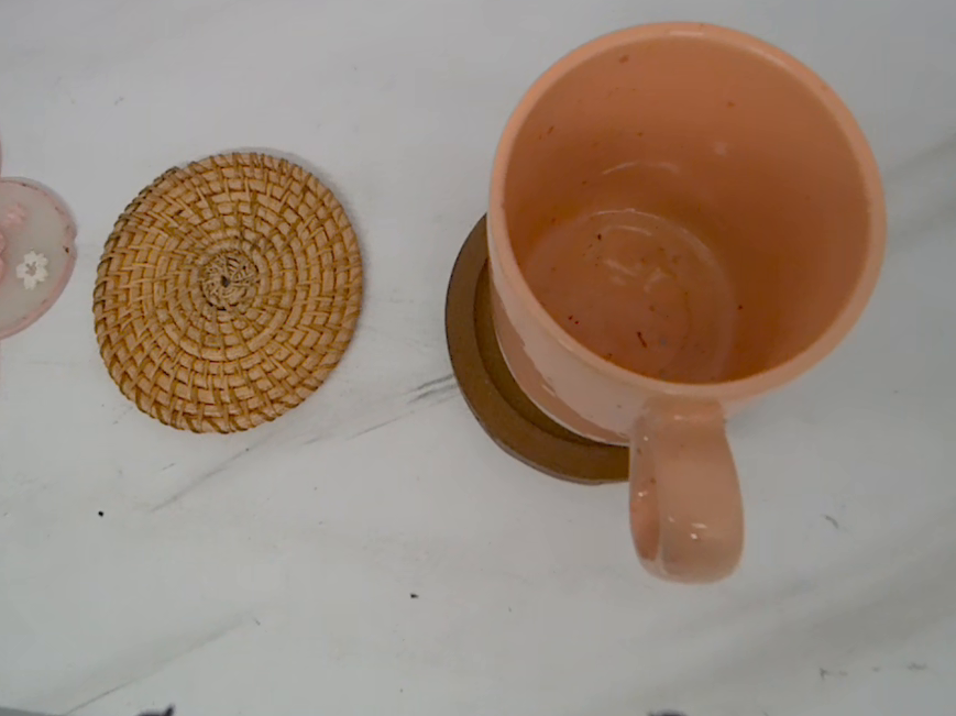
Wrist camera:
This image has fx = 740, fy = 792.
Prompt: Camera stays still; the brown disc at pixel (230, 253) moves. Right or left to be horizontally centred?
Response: Right.

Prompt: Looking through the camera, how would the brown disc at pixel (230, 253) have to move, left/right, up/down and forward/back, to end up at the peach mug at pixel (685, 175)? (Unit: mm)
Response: 156 millimetres to the right, 15 millimetres up and 60 millimetres back.

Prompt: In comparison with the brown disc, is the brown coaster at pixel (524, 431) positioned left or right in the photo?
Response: Right.

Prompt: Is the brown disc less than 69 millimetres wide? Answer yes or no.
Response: No.

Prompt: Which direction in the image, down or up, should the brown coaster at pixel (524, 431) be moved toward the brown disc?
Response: Up.

